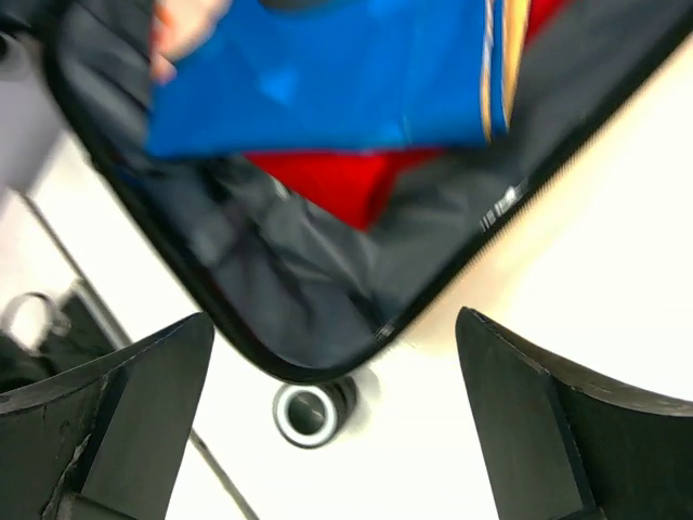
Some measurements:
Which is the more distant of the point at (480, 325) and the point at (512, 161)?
The point at (512, 161).
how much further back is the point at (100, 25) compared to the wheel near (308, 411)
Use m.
0.071 m.
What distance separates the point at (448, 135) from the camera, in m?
0.239 m.
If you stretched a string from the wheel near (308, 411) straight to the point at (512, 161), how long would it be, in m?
0.227 m.
